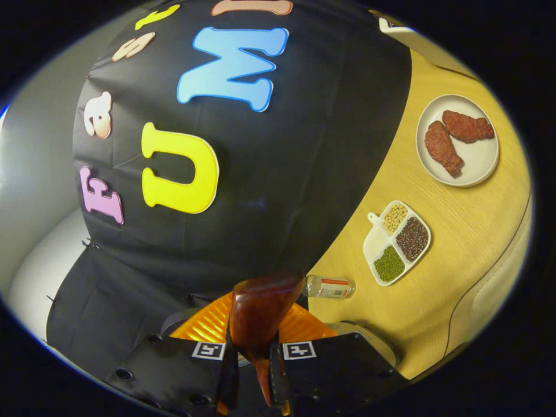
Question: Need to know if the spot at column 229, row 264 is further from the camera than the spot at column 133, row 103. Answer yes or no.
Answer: yes

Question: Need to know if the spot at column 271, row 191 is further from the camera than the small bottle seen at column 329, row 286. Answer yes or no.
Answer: yes

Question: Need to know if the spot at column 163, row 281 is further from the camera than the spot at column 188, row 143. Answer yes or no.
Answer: yes

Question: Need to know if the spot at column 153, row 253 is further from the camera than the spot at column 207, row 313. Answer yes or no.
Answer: yes

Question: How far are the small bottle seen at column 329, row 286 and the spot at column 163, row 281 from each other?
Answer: about 77.5 cm

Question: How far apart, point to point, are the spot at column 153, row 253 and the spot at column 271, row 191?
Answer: about 63.8 cm

